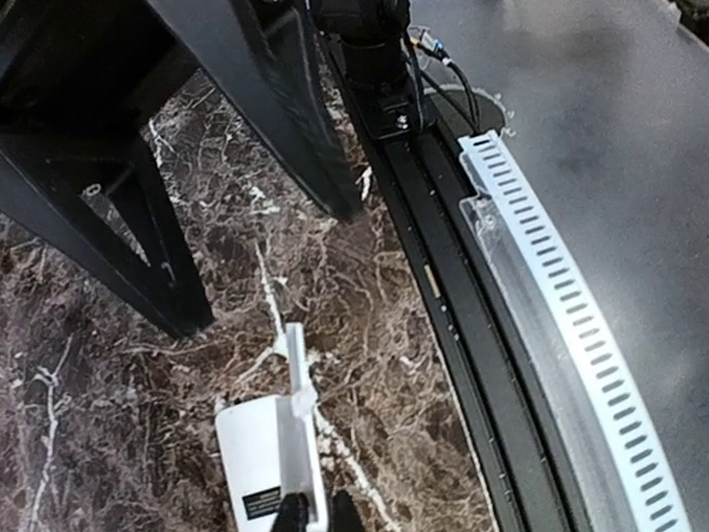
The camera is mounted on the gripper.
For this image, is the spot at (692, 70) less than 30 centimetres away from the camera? nope
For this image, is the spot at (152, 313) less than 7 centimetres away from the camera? nope
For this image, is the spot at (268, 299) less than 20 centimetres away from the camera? nope
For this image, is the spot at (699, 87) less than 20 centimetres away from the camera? nope
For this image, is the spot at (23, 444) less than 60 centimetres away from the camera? yep
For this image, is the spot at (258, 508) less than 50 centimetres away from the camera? yep
